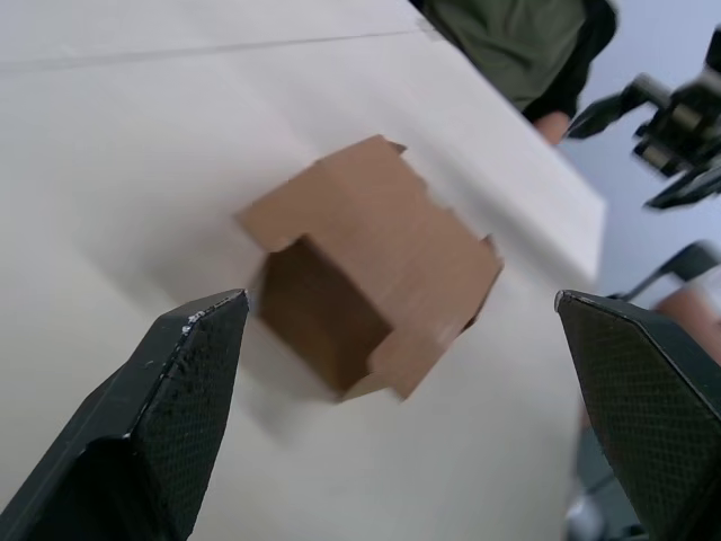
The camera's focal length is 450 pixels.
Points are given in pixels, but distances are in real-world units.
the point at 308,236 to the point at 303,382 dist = 82 mm.
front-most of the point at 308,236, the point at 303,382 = The point at 308,236.
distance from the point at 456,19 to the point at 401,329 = 912 mm.
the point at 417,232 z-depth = 225 mm.
